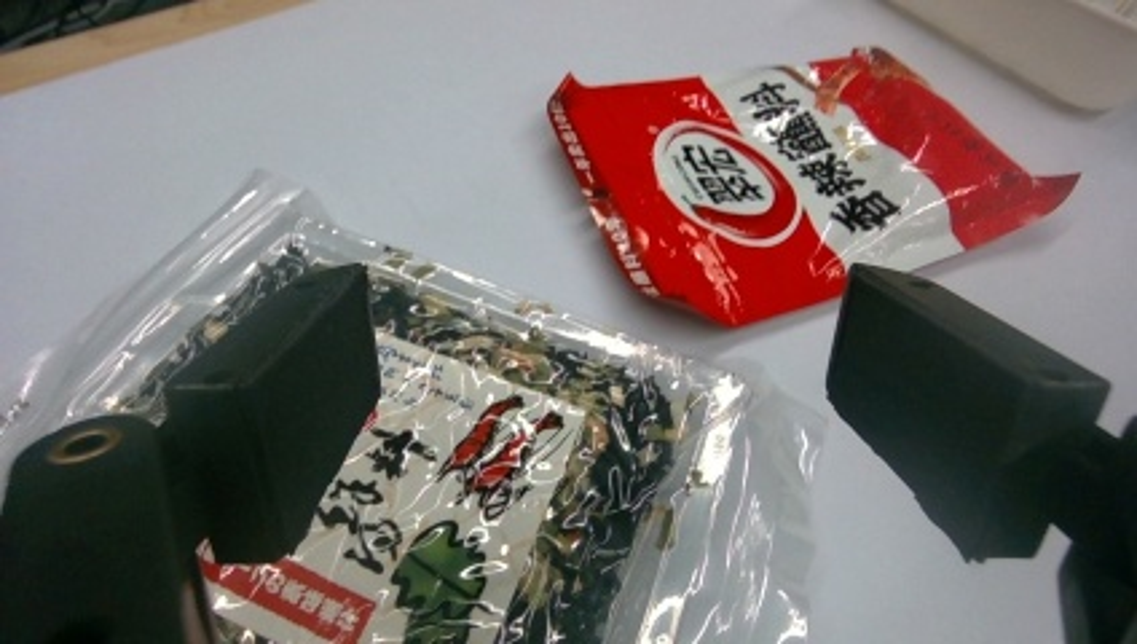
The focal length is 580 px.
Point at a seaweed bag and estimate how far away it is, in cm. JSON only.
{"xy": [770, 175], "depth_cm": 28.5}
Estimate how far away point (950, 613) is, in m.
0.186
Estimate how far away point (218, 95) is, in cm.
30.7
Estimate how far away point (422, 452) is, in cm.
19.0
